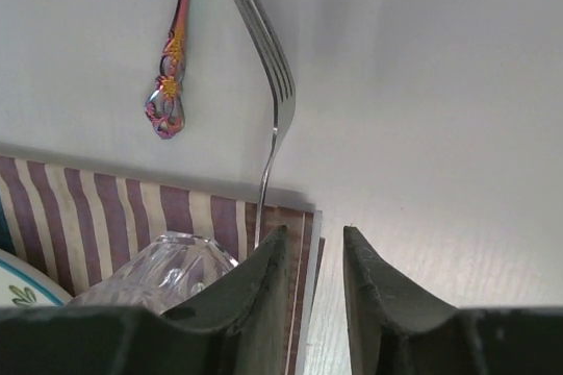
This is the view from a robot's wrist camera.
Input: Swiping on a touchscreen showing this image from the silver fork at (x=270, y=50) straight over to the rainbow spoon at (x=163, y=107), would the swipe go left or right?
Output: Left
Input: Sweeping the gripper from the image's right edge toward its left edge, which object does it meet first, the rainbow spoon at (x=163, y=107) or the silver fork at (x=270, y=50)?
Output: The silver fork
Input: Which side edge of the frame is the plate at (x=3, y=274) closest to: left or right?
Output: Left
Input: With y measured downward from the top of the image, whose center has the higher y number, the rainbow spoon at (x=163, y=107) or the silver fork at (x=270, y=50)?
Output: The rainbow spoon
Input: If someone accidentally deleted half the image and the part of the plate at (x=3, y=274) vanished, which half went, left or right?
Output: Left
